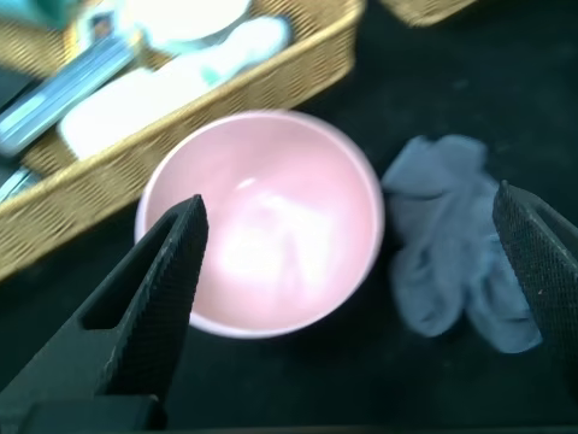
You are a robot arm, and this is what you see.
viewer distance to point [515, 339] (cm) = 25.3
true distance point [515, 339] to point [302, 383] (cm) = 14.9
depth to the bowl at [261, 223] (cm) = 30.1
camera-to-point [463, 244] distance (cm) = 24.3
distance camera to point [57, 195] (cm) = 27.2
extra depth of point [236, 57] over point [418, 218] (cm) = 5.3
point [302, 383] observed depth (cm) = 26.8
